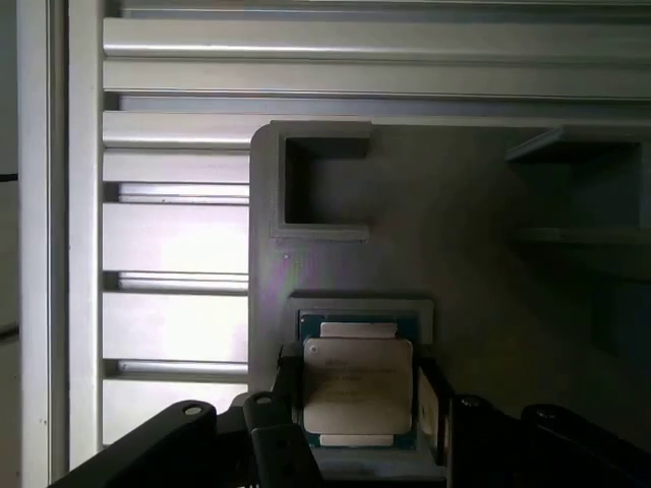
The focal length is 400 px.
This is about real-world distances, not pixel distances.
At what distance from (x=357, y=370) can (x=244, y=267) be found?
0.07 metres

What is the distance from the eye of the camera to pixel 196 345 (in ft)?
0.59

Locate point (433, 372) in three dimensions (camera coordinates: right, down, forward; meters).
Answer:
(0.039, 0.044, 0.144)

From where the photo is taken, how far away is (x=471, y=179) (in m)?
0.17

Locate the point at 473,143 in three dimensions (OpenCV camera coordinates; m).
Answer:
(0.061, -0.044, 0.166)

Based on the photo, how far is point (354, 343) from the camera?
0.15m

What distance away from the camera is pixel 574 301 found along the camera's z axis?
0.17 metres

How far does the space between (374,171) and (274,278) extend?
0.06 meters

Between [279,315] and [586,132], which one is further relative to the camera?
[279,315]

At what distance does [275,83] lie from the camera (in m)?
0.17

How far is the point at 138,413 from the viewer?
0.593ft

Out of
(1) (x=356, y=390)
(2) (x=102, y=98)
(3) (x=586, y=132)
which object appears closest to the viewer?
(3) (x=586, y=132)

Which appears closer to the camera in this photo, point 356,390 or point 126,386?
point 356,390

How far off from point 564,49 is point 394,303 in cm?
13.1

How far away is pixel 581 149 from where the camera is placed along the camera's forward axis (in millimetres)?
141

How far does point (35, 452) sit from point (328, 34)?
0.23 metres

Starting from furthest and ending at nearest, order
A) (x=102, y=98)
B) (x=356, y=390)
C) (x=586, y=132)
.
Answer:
(x=102, y=98) → (x=356, y=390) → (x=586, y=132)

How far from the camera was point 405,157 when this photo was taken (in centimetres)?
16.6

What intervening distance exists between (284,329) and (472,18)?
155 mm

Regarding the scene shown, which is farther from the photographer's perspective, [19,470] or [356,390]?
[19,470]

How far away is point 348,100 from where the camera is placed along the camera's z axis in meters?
0.17

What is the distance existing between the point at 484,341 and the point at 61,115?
0.686ft

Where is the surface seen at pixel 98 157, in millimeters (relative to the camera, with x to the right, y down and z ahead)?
(-101, -41, 176)
